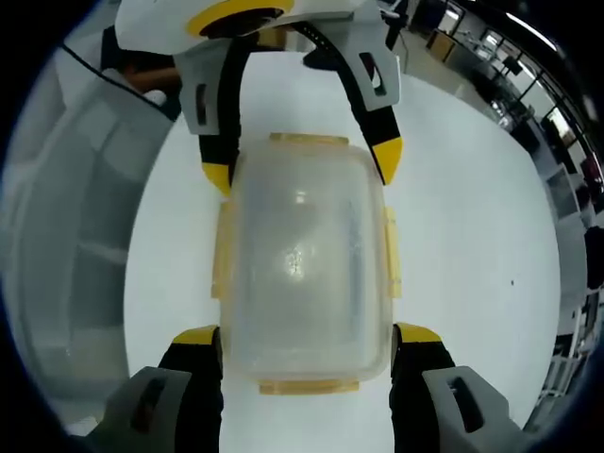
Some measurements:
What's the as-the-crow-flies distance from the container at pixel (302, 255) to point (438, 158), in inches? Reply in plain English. The distance of the container at pixel (302, 255) from point (438, 158) is about 10.5 inches.
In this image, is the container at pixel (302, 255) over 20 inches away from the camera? no
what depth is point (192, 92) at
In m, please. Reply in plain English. The distance between the lens and point (192, 92) is 0.076 metres.
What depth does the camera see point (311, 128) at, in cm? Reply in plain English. Seen from the camera, point (311, 128) lies at a depth of 23.6 centimetres.
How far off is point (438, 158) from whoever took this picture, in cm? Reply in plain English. The distance from the camera to point (438, 158) is 24.7 centimetres.
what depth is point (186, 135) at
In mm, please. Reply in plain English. Measured from the camera, point (186, 135) is 223 millimetres away.
